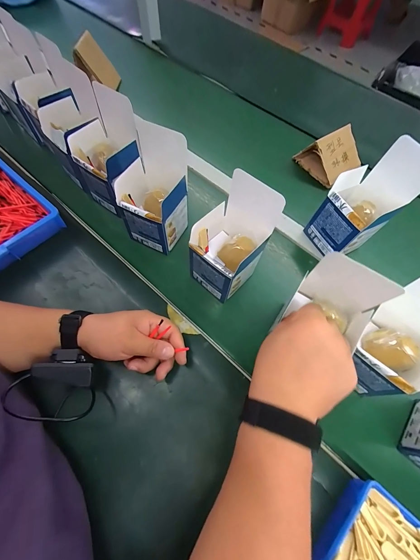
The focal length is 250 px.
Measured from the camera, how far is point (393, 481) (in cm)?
40.5

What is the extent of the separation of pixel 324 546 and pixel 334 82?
1112mm

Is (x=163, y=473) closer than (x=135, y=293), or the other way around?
(x=163, y=473)

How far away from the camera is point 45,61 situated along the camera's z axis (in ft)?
1.60

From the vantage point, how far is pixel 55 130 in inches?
17.94

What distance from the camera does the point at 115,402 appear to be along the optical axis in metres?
0.36

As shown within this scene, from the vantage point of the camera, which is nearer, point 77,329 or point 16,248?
point 77,329

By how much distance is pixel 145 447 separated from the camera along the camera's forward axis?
0.35m

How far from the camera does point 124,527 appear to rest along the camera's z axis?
303 mm

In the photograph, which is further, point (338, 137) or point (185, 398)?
point (338, 137)

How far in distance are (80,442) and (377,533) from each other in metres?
0.36

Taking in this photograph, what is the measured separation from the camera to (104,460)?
33.4 centimetres

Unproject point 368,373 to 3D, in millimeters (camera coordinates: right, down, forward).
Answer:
(204, 121, 329)

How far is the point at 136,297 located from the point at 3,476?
0.887ft

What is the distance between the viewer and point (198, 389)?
37.5 centimetres

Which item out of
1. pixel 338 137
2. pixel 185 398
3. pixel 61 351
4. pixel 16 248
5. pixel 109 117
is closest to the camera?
pixel 61 351

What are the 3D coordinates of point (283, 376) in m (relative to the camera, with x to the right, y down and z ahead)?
(0.069, 0.090, 0.239)

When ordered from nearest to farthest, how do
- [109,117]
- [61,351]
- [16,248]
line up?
1. [61,351]
2. [16,248]
3. [109,117]

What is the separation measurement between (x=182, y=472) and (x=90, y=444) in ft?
0.42

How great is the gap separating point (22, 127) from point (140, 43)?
21.60 inches

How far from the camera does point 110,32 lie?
33.17 inches

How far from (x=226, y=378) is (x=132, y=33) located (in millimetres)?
1043

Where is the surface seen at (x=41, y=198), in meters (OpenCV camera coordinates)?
(-0.291, -0.142, 0.441)
